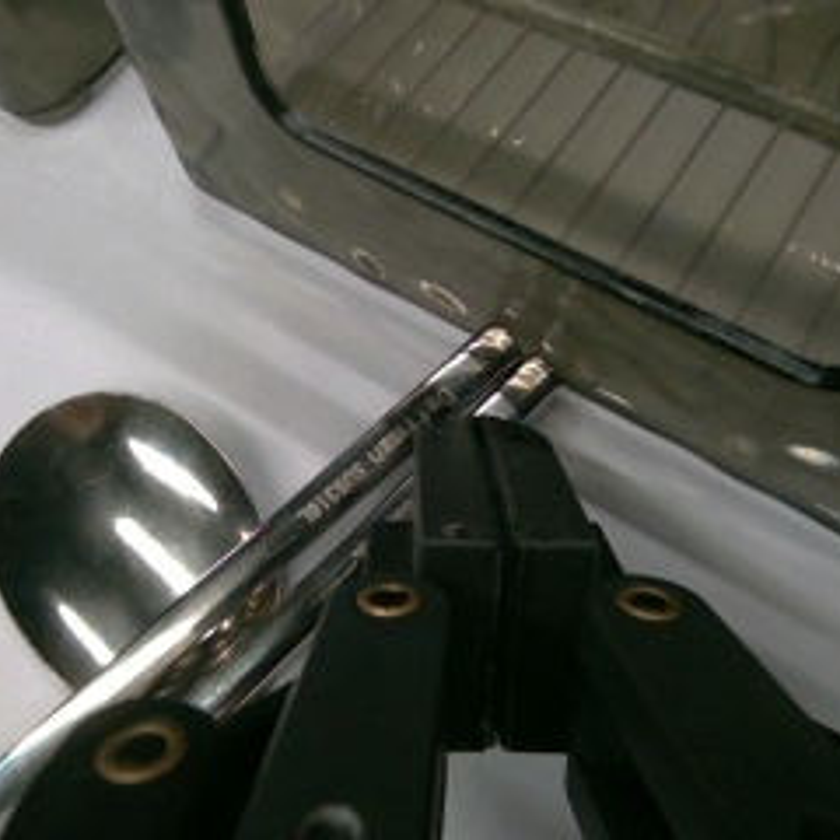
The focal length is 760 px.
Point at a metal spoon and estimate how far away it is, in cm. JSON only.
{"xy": [117, 509], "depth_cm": 10.2}
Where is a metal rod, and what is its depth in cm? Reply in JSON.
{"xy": [456, 386], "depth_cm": 9.8}
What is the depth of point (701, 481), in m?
0.110
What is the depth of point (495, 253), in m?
0.098
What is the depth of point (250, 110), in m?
0.105
